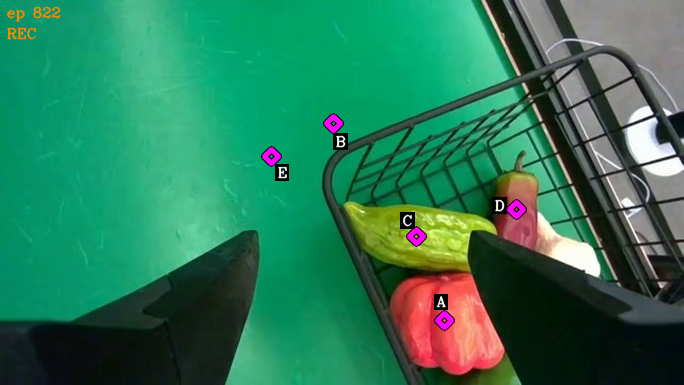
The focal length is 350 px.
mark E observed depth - 301 millimeters
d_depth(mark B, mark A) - 90 millimeters
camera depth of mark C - 252 millimeters
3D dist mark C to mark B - 128 millimeters
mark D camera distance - 282 millimeters
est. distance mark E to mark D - 208 millimeters
